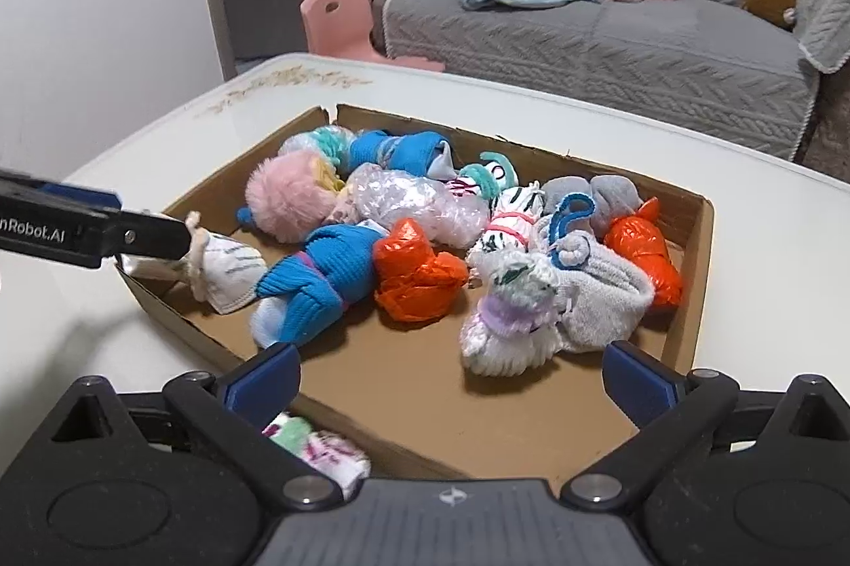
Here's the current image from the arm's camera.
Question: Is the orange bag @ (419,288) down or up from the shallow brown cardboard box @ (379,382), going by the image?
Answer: up

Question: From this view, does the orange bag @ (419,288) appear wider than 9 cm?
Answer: no

